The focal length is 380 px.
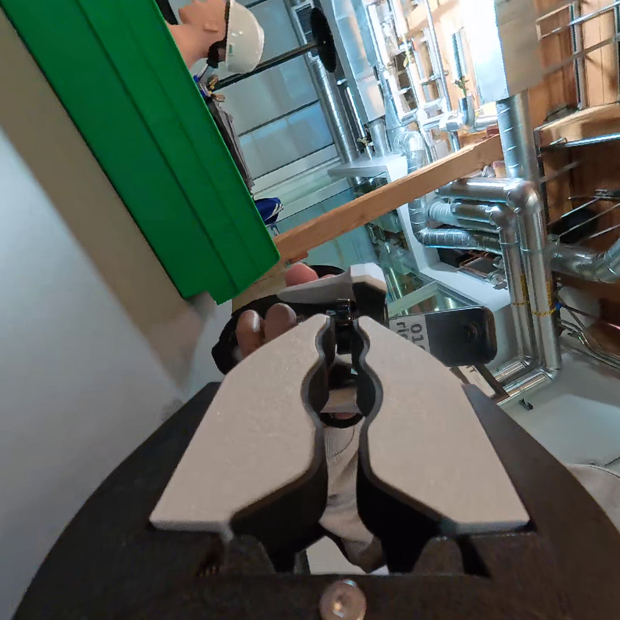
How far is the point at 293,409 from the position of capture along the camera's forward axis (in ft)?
0.280

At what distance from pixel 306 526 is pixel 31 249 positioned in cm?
18.4

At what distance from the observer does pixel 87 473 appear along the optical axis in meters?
0.142

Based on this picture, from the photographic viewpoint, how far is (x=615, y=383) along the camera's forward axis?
9.168ft

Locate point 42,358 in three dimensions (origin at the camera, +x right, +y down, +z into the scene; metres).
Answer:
(-0.100, 0.020, 0.156)

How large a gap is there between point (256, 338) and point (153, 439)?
0.177 meters

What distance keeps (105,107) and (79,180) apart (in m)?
0.088

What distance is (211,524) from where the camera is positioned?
0.205 feet

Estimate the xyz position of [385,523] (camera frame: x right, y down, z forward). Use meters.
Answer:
(0.015, 0.041, 0.067)

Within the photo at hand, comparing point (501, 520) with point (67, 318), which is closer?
point (501, 520)

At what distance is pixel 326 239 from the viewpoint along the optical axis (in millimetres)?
3046

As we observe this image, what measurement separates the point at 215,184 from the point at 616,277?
2787 millimetres

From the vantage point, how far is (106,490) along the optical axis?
0.231 ft

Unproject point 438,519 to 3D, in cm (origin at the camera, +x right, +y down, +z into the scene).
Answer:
(2.2, 3.5, 5.9)

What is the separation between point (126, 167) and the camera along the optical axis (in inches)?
14.08

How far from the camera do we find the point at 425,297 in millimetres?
4302

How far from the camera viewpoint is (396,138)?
4401 millimetres

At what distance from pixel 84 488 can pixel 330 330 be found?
103 millimetres

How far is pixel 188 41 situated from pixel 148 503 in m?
1.897
